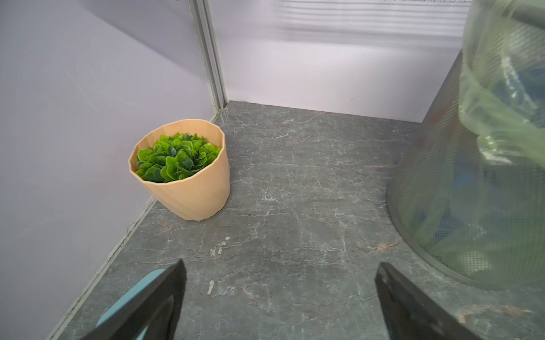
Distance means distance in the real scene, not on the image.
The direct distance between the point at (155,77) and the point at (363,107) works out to 518 mm.
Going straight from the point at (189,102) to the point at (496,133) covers 549 mm.
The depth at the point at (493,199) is 191 mm.
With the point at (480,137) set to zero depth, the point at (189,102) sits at 332 mm.
